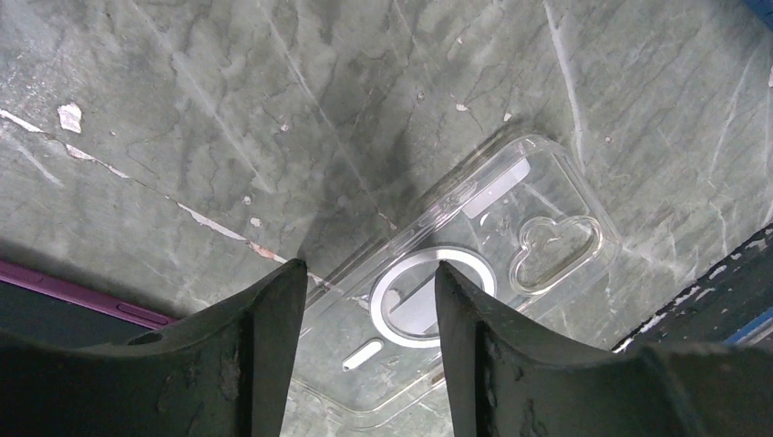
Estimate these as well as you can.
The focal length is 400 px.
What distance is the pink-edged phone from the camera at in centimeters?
Approx. 13.3cm.
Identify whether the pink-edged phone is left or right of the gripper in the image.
Left.
